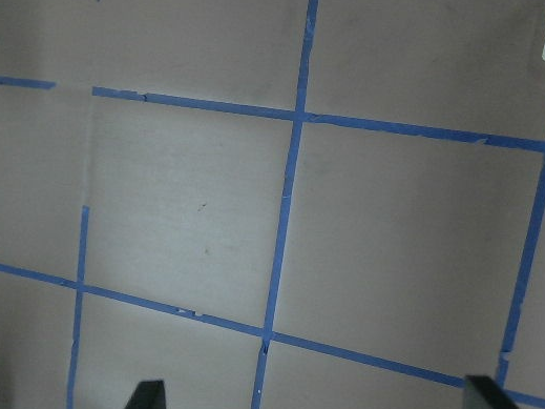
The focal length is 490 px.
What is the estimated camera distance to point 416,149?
47.5 cm

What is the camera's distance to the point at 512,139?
1.474 ft

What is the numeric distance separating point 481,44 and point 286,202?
23.9cm

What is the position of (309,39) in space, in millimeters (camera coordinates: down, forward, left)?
(-166, 495, -37)

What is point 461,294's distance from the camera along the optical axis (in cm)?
47.6

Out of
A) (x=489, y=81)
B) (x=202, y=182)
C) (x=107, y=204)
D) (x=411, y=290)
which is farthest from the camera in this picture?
(x=107, y=204)

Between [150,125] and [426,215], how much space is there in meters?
0.32

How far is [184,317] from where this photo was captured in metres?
0.57

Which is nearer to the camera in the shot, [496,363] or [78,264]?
[496,363]

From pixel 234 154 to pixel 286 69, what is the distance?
0.339ft

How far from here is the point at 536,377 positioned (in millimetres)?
463

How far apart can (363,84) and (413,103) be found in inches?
2.02

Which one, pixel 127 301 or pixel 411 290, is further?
pixel 127 301

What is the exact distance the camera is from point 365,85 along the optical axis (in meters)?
0.48

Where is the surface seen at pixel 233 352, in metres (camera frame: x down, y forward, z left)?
(0.169, 0.555, 0.044)

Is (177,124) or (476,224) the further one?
(177,124)

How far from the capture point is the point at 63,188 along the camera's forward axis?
0.60 metres

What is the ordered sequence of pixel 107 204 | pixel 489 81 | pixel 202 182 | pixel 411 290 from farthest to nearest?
1. pixel 107 204
2. pixel 202 182
3. pixel 411 290
4. pixel 489 81

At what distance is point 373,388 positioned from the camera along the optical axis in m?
0.51

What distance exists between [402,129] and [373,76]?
0.197ft

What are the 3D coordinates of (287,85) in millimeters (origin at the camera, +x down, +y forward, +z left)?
(-123, 507, -15)

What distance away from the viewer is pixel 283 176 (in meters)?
0.52

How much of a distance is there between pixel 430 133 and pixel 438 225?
0.295ft
